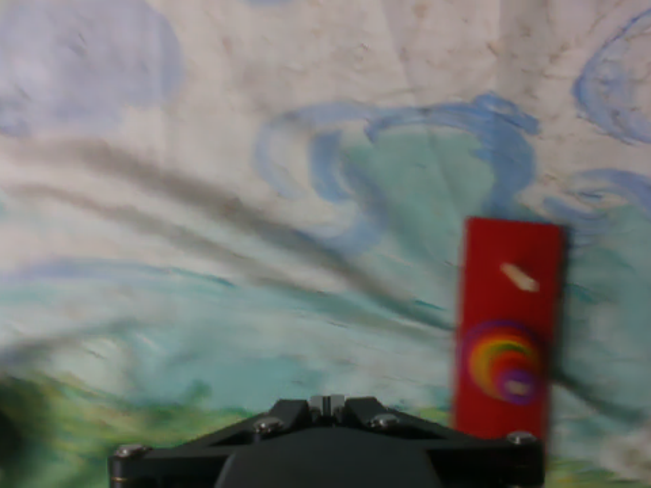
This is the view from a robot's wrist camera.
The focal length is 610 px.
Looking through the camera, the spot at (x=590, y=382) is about 39.9 centimetres away.
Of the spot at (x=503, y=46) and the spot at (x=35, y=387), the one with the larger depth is the spot at (x=35, y=387).
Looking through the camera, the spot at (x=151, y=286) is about 43.7 centimetres away.
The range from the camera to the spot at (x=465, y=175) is 39.4 centimetres.
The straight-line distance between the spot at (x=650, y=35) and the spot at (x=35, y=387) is 48.2 centimetres.
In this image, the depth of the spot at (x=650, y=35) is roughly 36.7 centimetres.
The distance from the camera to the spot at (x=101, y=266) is 44.1 centimetres.
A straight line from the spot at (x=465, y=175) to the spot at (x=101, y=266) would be 26.2 centimetres long.
